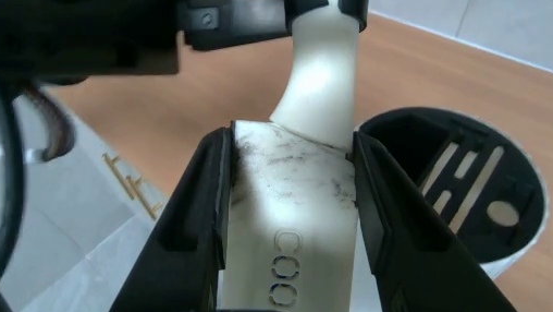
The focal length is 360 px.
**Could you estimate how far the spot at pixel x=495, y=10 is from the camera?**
625 millimetres

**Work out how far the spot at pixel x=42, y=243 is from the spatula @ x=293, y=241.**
1282 millimetres

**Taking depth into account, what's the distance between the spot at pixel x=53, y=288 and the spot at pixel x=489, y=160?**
1444 millimetres

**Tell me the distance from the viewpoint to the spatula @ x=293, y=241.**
123 millimetres

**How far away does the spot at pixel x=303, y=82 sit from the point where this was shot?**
135 millimetres

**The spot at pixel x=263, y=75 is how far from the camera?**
697 millimetres

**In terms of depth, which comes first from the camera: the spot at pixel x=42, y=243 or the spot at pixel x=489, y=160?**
The spot at pixel x=489, y=160

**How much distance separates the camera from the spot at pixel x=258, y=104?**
645 millimetres

